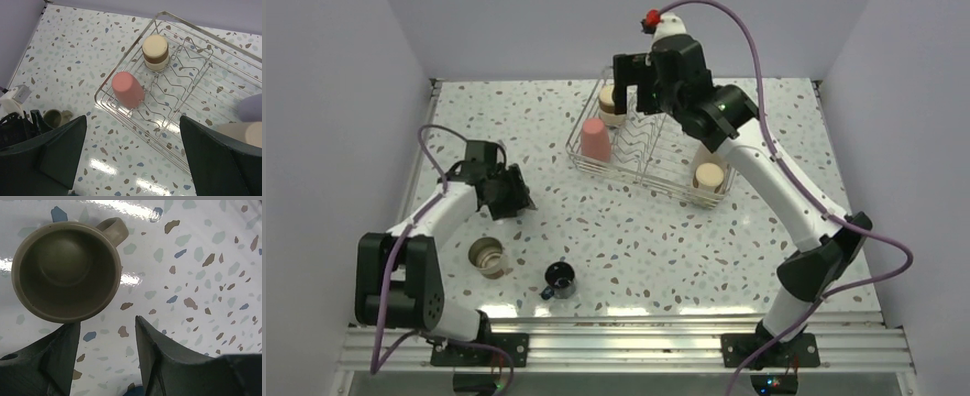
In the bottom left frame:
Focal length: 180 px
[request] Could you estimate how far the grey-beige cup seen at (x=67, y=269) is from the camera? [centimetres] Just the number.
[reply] 15.6
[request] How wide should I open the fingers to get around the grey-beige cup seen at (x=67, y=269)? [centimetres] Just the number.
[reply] 6.7
